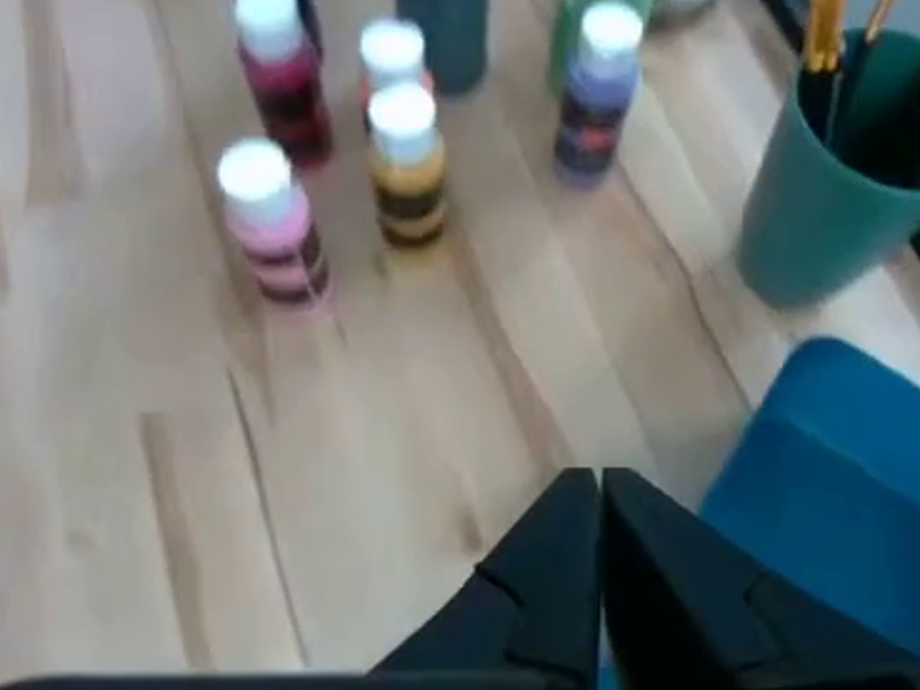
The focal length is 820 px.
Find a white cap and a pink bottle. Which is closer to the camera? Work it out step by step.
White cap: pixel (268, 3), depth ≈ 34.4 cm
Pink bottle: pixel (268, 203), depth ≈ 31.2 cm
Comparison: 31.2 < 34.4
Answer: pink bottle
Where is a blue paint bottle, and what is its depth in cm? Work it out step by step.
Pixel: (606, 73)
Edge pixels: (567, 84), (629, 104)
Size in the image = √((629 - 567)² + (104 - 84)²) = 65 px
Physical size ≈ 3.0 cm
Depth = focal length × physical size / size in the image = 820 × 3.0 / 65 = 37.8 cm
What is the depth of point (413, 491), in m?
0.367
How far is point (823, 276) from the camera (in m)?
0.380
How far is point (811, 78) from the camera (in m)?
0.328
